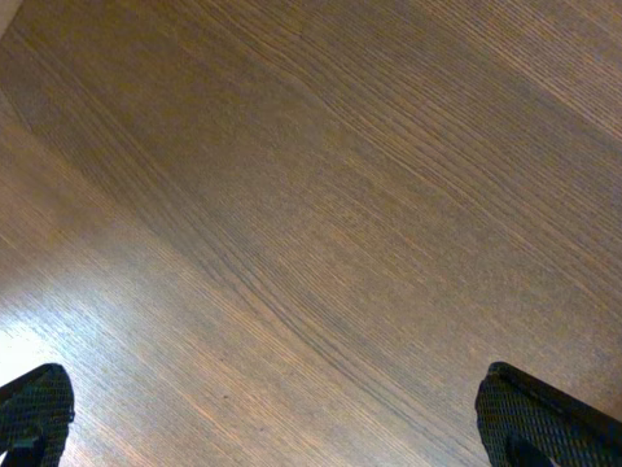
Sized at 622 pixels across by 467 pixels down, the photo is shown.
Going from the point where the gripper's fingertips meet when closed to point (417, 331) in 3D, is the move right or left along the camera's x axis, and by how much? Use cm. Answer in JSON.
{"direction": "right", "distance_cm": 9.2}

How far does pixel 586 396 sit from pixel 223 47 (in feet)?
1.315

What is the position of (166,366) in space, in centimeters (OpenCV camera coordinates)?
(-13.0, 11.9, 36.9)

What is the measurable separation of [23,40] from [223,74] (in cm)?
20.2

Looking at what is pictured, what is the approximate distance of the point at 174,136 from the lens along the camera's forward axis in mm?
362

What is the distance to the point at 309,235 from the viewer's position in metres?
0.351

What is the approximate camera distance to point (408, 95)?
13.33 inches

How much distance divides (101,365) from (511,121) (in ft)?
1.335

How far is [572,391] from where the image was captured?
0.331 meters

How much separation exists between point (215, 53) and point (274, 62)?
52 millimetres

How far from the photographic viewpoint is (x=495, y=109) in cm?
33.2

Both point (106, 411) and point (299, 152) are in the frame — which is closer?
point (299, 152)

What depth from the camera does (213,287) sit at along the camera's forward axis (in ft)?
1.186

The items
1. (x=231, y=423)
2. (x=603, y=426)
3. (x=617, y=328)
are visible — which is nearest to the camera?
(x=603, y=426)

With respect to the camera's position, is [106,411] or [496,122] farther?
[106,411]

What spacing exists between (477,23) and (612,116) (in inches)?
4.74

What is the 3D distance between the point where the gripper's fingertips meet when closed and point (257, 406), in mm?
292

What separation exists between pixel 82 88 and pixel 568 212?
421mm

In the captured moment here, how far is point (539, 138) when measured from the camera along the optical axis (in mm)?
329

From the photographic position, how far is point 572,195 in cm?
32.7

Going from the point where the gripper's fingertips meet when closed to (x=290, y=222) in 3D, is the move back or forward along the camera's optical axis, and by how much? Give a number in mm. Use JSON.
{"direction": "forward", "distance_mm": 257}

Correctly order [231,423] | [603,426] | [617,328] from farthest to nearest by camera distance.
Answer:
1. [231,423]
2. [617,328]
3. [603,426]

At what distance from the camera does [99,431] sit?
379 mm

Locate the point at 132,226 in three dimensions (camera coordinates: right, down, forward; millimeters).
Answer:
(-161, -6, 368)

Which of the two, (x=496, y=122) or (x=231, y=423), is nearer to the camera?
(x=496, y=122)

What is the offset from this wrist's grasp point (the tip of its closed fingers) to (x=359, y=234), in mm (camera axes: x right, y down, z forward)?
(46, -33, 251)

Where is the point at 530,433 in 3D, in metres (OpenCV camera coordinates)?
(0.040, 0.037, 0.079)
